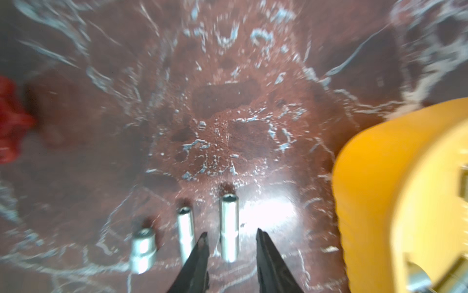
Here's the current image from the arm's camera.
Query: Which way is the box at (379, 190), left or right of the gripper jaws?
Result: right
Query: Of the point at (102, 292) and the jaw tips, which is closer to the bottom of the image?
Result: the point at (102, 292)
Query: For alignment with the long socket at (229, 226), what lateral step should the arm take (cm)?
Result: left 0.3cm
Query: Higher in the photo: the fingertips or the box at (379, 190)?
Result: the box at (379, 190)
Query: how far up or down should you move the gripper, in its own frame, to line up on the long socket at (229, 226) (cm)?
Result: down 2.2cm
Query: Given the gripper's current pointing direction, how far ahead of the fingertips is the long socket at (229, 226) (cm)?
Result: about 2.6cm
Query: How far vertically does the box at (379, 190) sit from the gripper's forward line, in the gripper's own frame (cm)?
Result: up 2.9cm
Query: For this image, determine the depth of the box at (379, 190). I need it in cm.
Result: about 8.8cm
